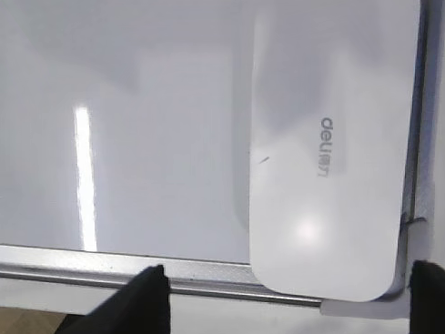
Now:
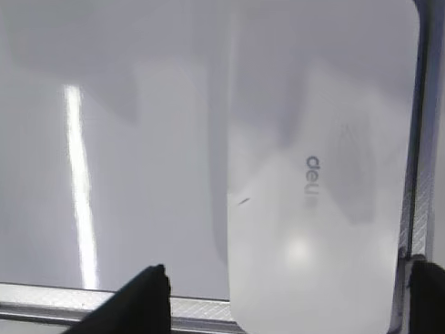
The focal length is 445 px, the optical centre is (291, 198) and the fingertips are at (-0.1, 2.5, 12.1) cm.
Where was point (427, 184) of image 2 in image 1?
[428, 152]
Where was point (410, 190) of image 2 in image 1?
[413, 158]
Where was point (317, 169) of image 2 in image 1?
[330, 129]
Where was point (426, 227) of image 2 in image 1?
[427, 192]
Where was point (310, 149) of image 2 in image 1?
[324, 112]
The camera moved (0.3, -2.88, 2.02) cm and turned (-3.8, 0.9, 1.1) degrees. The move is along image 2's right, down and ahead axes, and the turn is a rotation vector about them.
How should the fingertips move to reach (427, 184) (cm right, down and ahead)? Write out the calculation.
Same point in image 1: (428, 152)
Lens distortion: small
Without the rotation = (428, 152) rotated by (3.8, -0.9, -1.1) degrees = (420, 120)
Parallax in y = 120 - 184 = -64 px
Pixels from centre = 120 - 198 = -78 px
Depth = (focal length * move down - pixels from centre * move ahead) / parallax = (445 * (-2.88) - (-78) * 2.02) / (-64) = (-1281.6 - (-157.56)) / (-64) = -1124.04 / (-64) = 17.6 cm
Right of the camera = (x - centre x) * depth / focal length = (427 - 291) * 17.6 / 445 = 5.4 cm
Down from the camera = (y - centre y) * depth / focal length = (184 - 198) * 17.6 / 445 = -0.6 cm
Offset = (right, down, depth) - fingertips = (5.4, -0.6, 17.6) - (-0.1, 2.5, 12.1) = (5.5, -3.1, 5.5) cm
Between the fingers? no
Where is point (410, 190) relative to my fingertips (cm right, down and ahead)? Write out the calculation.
Same point in image 1: (413, 158)
Lens distortion: small
Without the rotation = (413, 158) rotated by (3.8, -0.9, -1.1) degrees = (405, 126)
Parallax in y = 126 - 190 = -64 px
Pixels from centre = 126 - 198 = -72 px
Depth = (focal length * move down - pixels from centre * move ahead) / parallax = (445 * (-2.88) - (-72) * 2.02) / (-64) = (-1281.6 - (-145.44)) / (-64) = -1136.16 / (-64) = 17.8 cm
Right of the camera = (x - centre x) * depth / focal length = (410 - 291) * 17.8 / 445 = 4.8 cm
Down from the camera = (y - centre y) * depth / focal length = (190 - 198) * 17.8 / 445 = -0.3 cm
Offset = (right, down, depth) - fingertips = (4.8, -0.3, 17.8) - (-0.1, 2.5, 12.1) = (4.9, -2.8, 5.7) cm
Between the fingers? no
